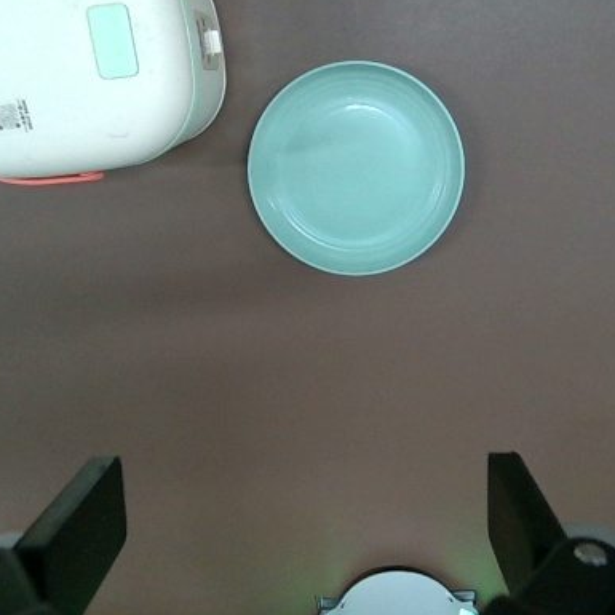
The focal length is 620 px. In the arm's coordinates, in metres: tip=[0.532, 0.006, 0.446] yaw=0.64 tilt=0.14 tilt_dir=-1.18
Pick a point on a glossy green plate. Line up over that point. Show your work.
Glossy green plate: at (355, 158)
Spot straight below the gripper: (358, 168)
Offset right in the picture ~ -0.003 m
Offset up in the picture ~ 0.008 m
Picture right, in the arm's axes = (cos(yaw), sin(yaw)) = (cos(0.64), sin(0.64)) = (0.802, 0.597)
Picture up, in the arm's axes = (-sin(yaw), cos(yaw)) = (-0.597, 0.802)
Move = offset right * picture right + offset up * picture up = -0.003 * (0.802, 0.597) + 0.008 * (-0.597, 0.802) = (-0.007, 0.005) m
Goal = tip + move = (0.532, 0.006) + (-0.007, 0.005) = (0.525, 0.011) m
Length of the move = sqrt((-0.007)**2 + 0.005**2) = 0.009 m
Lined up before moving (within 0.02 m)? 0.009 < 0.02, so yes
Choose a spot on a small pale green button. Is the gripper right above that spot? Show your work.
Small pale green button: at (107, 19)
Spot straight below the gripper: (358, 168)
Offset right in the picture ~ -0.149 m
Offset up in the picture ~ 0.123 m
Picture right, in the arm's axes = (cos(yaw), sin(yaw)) = (cos(0.64), sin(0.64)) = (0.802, 0.597)
Picture up, in the arm's axes = (-sin(yaw), cos(yaw)) = (-0.597, 0.802)
Move = offset right * picture right + offset up * picture up = -0.149 * (0.802, 0.597) + 0.123 * (-0.597, 0.802) = (-0.193, 0.010) m
Goal = tip + move = (0.532, 0.006) + (-0.193, 0.010) = (0.339, 0.016) m
Length of the move = sqrt((-0.193)**2 + 0.010**2) = 0.193 m
Lined up (within 0.02 m)? 0.193 >= 0.02, so no
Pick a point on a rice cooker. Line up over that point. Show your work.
Rice cooker: at (61, 47)
Spot straight below the gripper: (358, 168)
Offset right in the picture ~ -0.180 m
Offset up in the picture ~ 0.108 m
Picture right, in the arm's axes = (cos(yaw), sin(yaw)) = (cos(0.64), sin(0.64)) = (0.802, 0.597)
Picture up, in the arm's axes = (-sin(yaw), cos(yaw)) = (-0.597, 0.802)
Move = offset right * picture right + offset up * picture up = -0.180 * (0.802, 0.597) + 0.108 * (-0.597, 0.802) = (-0.209, -0.021) m
Goal = tip + move = (0.532, 0.006) + (-0.209, -0.021) = (0.323, -0.015) m
Length of the move = sqrt((-0.209)**2 + (-0.021)**2) = 0.210 m
Lined up before moving (within 0.02 m)? 0.210 >= 0.02, so no
